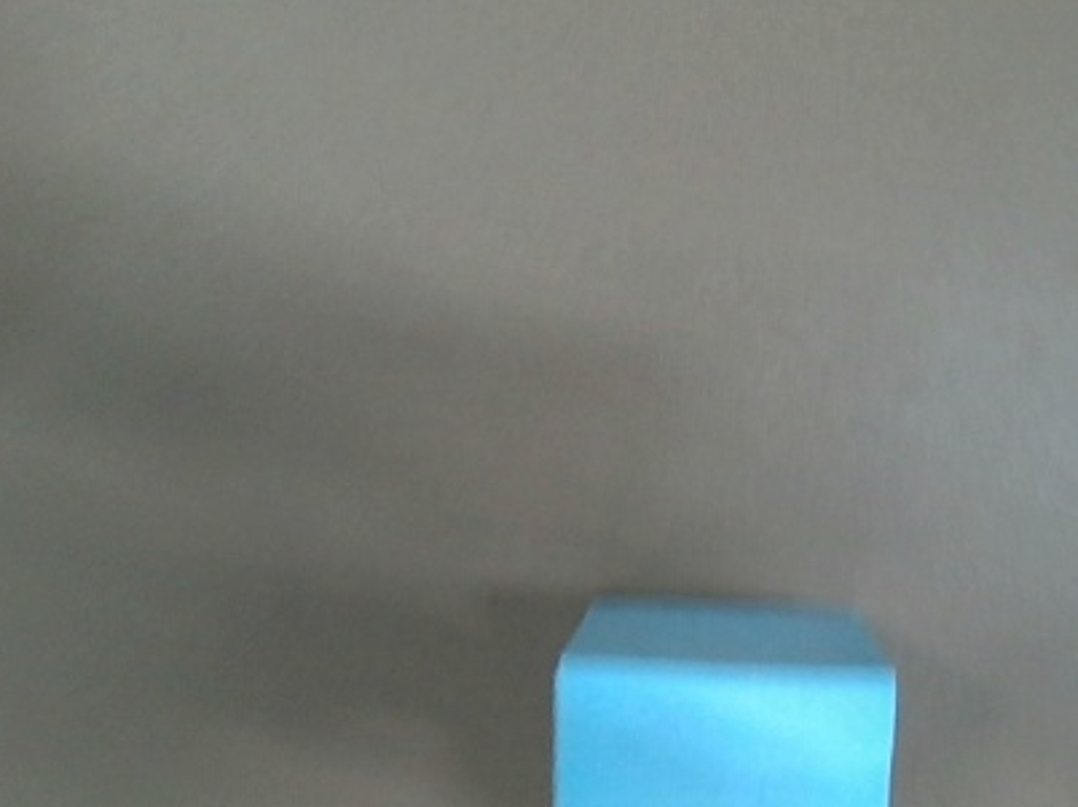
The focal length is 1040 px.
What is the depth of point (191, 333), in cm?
24.2
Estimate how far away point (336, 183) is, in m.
0.236
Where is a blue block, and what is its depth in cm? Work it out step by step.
Position in the image: (722, 733)
Endpoints: (556, 785), (888, 803)
Size in pixels = √((888 − 556)² + (803 − 785)²) = 332 px
Actual size ≈ 6.1 cm
Distance = focal length × actual size ÷ size in pixels = 1040 × 6.1 ÷ 332 = 19.1 cm
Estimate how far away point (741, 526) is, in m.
0.241
